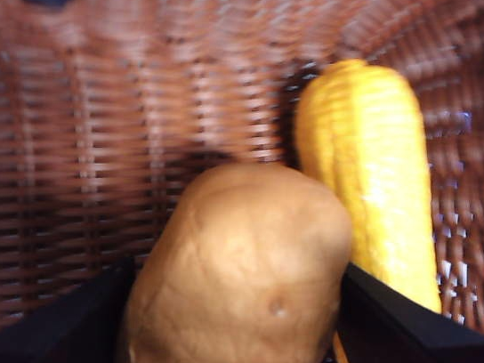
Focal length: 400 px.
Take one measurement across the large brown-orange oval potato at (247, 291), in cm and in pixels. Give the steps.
True size ≈ 5.1 cm
Opposite edges: (142, 269), (336, 311)
Size in the image = √((336 - 142)² + (311 - 269)²) = 198 px
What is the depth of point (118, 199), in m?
0.157
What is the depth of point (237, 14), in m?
0.159
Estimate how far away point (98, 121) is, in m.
0.159
